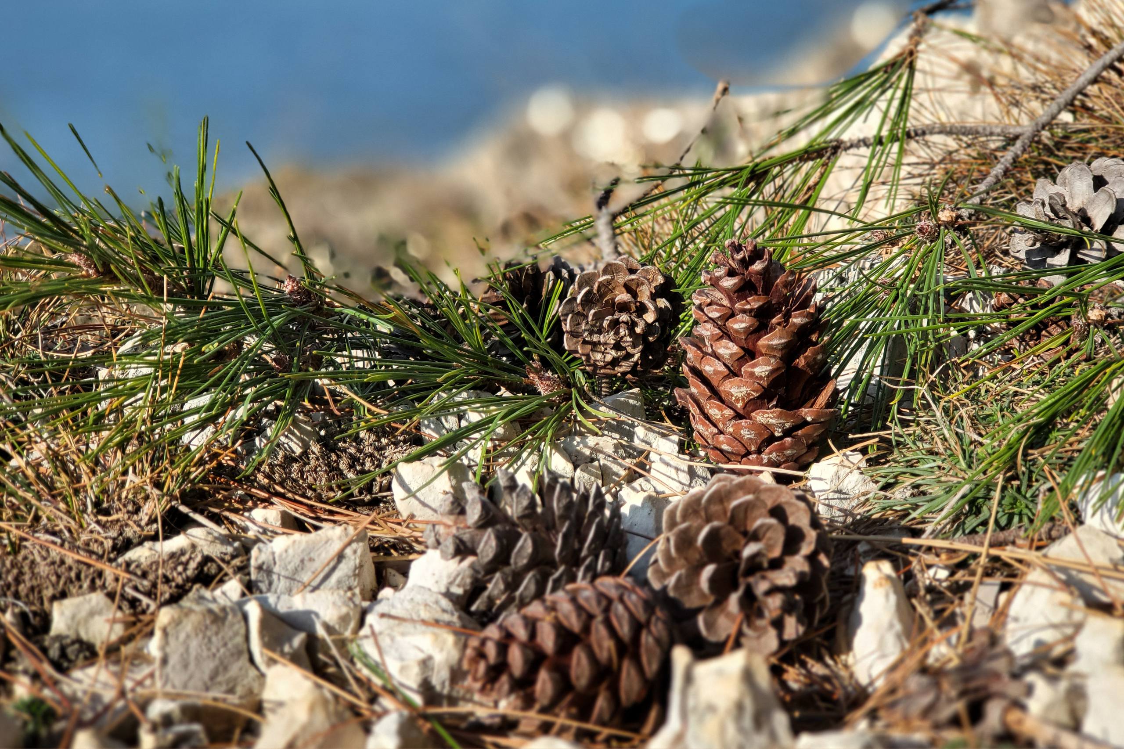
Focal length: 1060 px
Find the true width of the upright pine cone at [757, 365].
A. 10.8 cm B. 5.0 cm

B

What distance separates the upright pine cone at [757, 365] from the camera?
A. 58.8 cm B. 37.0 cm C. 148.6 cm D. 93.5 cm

B

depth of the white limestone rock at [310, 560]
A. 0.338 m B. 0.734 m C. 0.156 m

A

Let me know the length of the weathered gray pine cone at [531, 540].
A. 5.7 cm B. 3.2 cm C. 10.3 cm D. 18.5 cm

A

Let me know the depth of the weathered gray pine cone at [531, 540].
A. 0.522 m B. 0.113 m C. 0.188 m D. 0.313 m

D

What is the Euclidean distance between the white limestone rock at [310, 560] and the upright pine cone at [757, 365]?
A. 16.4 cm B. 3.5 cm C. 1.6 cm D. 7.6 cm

A

